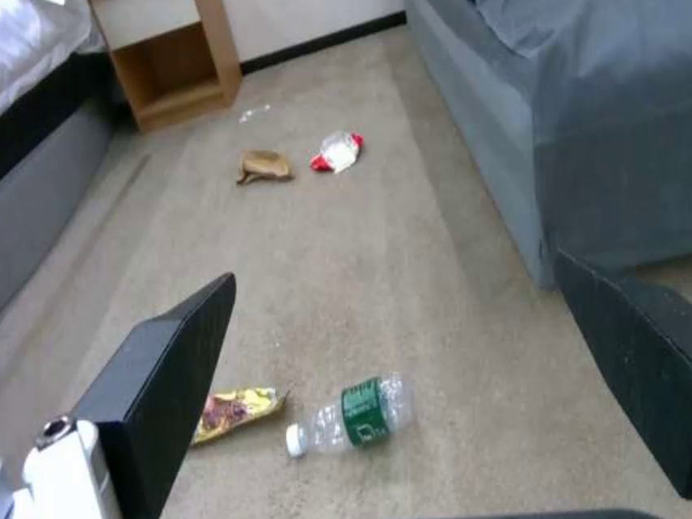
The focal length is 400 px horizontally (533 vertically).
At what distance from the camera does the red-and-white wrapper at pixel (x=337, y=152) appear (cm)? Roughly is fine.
111 cm

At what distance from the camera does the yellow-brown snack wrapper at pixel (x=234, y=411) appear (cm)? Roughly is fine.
63 cm

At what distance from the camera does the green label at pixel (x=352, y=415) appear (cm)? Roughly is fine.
52 cm

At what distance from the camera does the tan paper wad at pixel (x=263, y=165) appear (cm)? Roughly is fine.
113 cm

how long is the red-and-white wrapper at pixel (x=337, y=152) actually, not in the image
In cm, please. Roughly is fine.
12 cm

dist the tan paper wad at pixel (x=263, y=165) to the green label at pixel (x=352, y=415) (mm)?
738 mm

